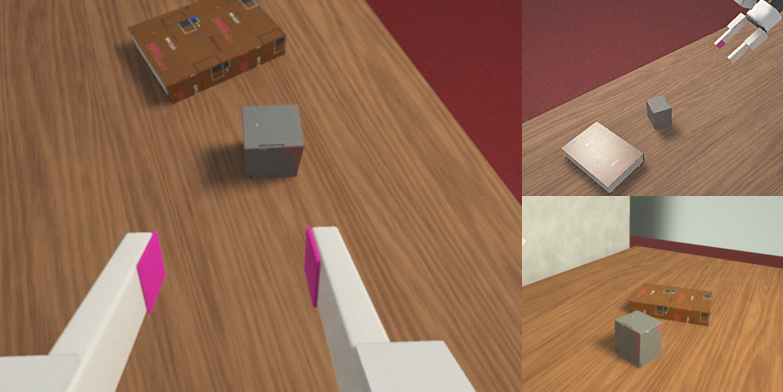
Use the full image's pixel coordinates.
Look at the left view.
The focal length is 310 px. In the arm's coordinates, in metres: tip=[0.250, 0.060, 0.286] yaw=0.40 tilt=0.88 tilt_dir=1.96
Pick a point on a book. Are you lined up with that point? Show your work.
Book: at (206, 44)
Going straight down, the gripper lands at: (246, 304)
Error right in the image: about -0.053 m
Error up in the image: about 0.352 m
Image right, in the arm's axes = (cos(yaw), sin(yaw)) = (cos(0.40), sin(0.40)) = (0.921, 0.389)
Image up, in the arm's axes = (-sin(yaw), cos(yaw)) = (-0.389, 0.921)
Move = error right * image right + error up * image up = -0.053 * (0.921, 0.389) + 0.352 * (-0.389, 0.921) = (-0.186, 0.304) m
New position = tip + move = (0.250, 0.060) + (-0.186, 0.304) = (0.064, 0.364) m
Distance to move = sqrt((-0.186)^2 + 0.304^2) = 0.356 m
Lined up (within 0.02 m)? 0.356 >= 0.02, so no
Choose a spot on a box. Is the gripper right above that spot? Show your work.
Box: at (271, 140)
Going straight down, the gripper lands at: (246, 304)
Error right in the image: about 0.030 m
Error up in the image: about 0.161 m
Image right, in the arm's axes = (cos(yaw), sin(yaw)) = (cos(0.40), sin(0.40)) = (0.921, 0.389)
Image up, in the arm's axes = (-sin(yaw), cos(yaw)) = (-0.389, 0.921)
Move = error right * image right + error up * image up = 0.030 * (0.921, 0.389) + 0.161 * (-0.389, 0.921) = (-0.035, 0.160) m
New position = tip + move = (0.250, 0.060) + (-0.035, 0.160) = (0.215, 0.220) m
Distance to move = sqrt((-0.035)^2 + 0.160^2) = 0.164 m
Lined up (within 0.02 m)? 0.164 >= 0.02, so no
